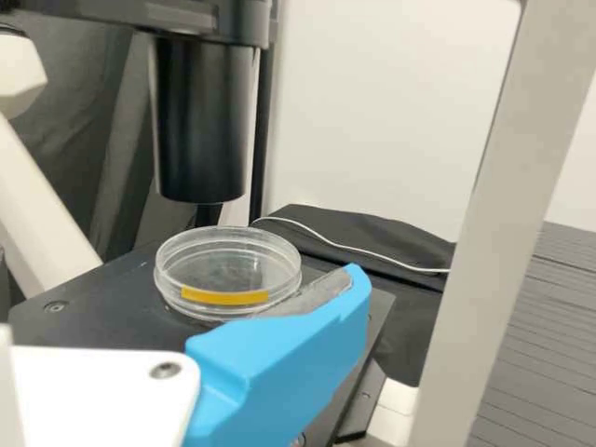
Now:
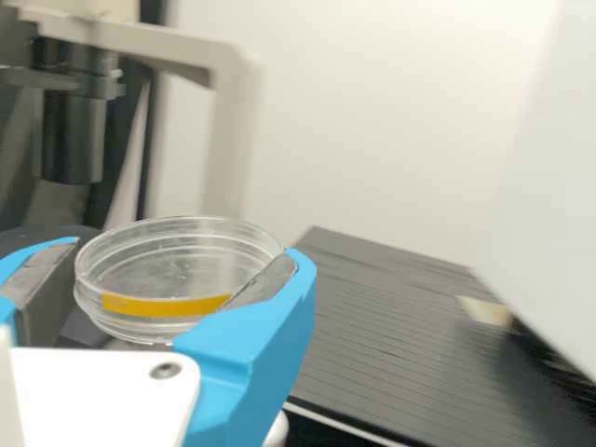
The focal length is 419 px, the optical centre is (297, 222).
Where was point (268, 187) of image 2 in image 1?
[408, 160]
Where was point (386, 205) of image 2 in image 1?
[574, 173]
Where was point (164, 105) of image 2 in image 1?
[280, 72]
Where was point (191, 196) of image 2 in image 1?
[314, 175]
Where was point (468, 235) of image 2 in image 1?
out of view
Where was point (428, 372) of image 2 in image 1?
out of view
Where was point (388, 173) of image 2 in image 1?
[579, 130]
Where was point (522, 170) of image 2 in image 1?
out of view
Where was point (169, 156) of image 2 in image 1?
[288, 132]
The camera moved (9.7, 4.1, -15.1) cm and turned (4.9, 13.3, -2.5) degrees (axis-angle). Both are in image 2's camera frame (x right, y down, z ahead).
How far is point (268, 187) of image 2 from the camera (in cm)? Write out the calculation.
In image 1: (408, 160)
Lens distortion: small
With the camera's turn undone = (408, 160) rotated by (-4.9, -13.3, 2.5) degrees = (309, 200)
Parallax in x = 309 - 268 = 41 px
Pixels from centre = 309 - 297 = 12 px
Depth = (focal length * move right - pixels from centre * move ahead) / parallax = (419 * 9.7 - 12 * (-15.1)) / 41 = (4064.3 - (-181.2)) / 41 = 4245.5 / 41 = 103.5 cm
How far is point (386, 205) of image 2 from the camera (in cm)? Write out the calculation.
In image 1: (574, 173)
Lens distortion: small
With the camera's turn undone = (574, 173) rotated by (-4.9, -13.3, 2.5) degrees = (451, 221)
Parallax in x = 451 - 386 = 65 px
Pixels from centre = 451 - 297 = 154 px
Depth = (focal length * move right - pixels from centre * move ahead) / parallax = (419 * 9.7 - 154 * (-15.1)) / 65 = (4064.3 - (-2325.4)) / 65 = 6389.7 / 65 = 98.3 cm
